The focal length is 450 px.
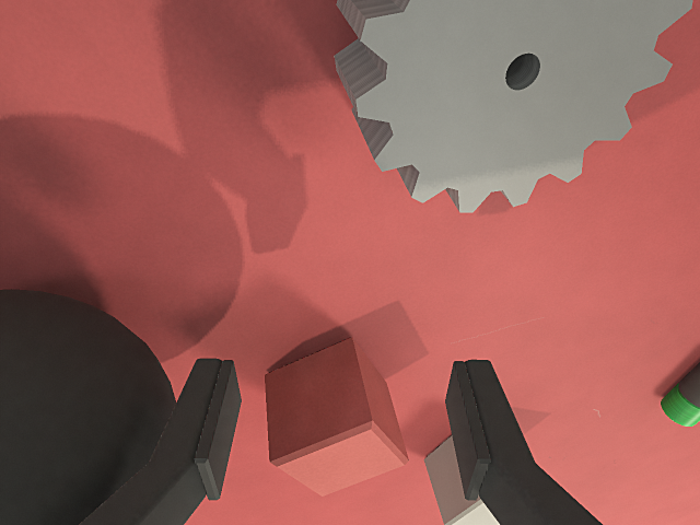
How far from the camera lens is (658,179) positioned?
11.9cm

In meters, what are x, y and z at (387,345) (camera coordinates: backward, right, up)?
(-0.144, 0.012, -0.026)

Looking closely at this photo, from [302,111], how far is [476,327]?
0.09m

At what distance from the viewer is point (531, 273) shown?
134 mm

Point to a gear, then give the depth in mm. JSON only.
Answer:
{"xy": [471, 98], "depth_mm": 71}

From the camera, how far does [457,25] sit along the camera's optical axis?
64 mm

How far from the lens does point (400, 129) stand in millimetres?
73

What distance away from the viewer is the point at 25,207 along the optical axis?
0.299 feet

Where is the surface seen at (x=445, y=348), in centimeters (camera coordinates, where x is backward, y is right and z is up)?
(-15.1, 3.2, -2.9)

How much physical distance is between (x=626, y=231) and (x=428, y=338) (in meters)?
0.07

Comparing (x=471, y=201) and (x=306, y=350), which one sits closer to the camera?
(x=471, y=201)

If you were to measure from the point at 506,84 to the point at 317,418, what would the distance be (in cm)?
9.3

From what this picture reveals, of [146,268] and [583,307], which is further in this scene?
[583,307]

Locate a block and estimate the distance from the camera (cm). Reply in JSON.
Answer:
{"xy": [331, 419], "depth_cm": 12.1}

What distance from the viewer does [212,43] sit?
0.08 m

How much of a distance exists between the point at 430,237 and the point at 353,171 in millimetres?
30

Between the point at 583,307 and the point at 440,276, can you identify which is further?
the point at 583,307

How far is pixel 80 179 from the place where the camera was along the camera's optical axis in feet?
0.29

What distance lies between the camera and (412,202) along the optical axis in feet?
0.36
